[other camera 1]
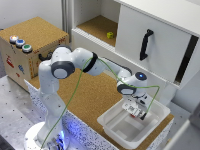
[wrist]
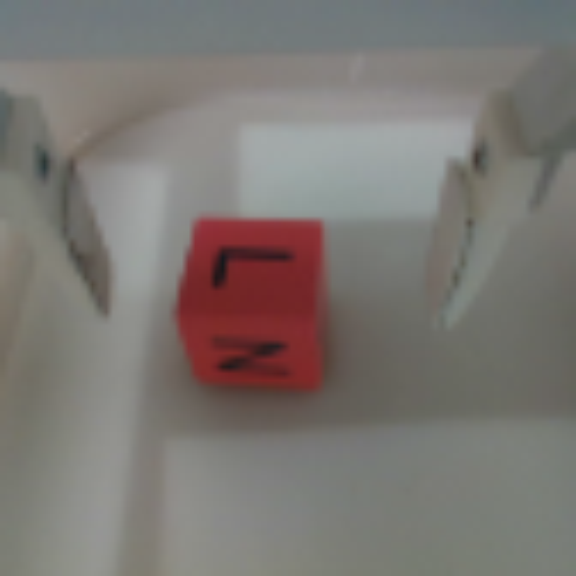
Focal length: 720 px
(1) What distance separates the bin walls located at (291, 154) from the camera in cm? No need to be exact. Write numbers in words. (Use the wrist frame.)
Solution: twenty-five centimetres
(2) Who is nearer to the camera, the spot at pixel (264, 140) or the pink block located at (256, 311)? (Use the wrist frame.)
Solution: the pink block located at (256, 311)
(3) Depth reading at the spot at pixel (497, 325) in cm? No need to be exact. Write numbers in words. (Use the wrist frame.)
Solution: twenty-one centimetres
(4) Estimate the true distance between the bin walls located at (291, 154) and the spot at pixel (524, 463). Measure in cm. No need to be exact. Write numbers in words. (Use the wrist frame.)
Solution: thirteen centimetres
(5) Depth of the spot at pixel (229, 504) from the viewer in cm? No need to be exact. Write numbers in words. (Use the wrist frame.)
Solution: eighteen centimetres
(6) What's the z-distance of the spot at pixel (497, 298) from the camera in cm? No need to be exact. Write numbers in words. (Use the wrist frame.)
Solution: twenty-one centimetres
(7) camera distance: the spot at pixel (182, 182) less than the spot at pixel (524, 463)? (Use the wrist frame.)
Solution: no
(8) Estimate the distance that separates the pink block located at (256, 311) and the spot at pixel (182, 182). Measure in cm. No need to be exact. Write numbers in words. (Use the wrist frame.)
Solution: nine centimetres
